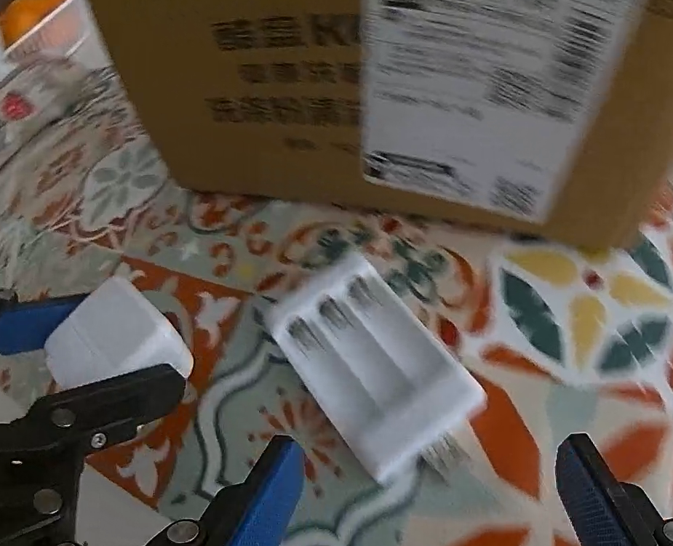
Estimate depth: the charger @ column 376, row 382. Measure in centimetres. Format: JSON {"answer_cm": 15.3}
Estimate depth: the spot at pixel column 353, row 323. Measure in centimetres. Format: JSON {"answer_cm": 16.7}
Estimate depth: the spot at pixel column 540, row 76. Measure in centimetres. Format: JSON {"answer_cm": 11.7}
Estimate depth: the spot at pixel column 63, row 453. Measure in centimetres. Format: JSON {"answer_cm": 9.3}
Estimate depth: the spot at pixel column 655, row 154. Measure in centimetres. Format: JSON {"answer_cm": 11.9}
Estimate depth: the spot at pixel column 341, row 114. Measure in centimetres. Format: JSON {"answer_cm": 16.0}
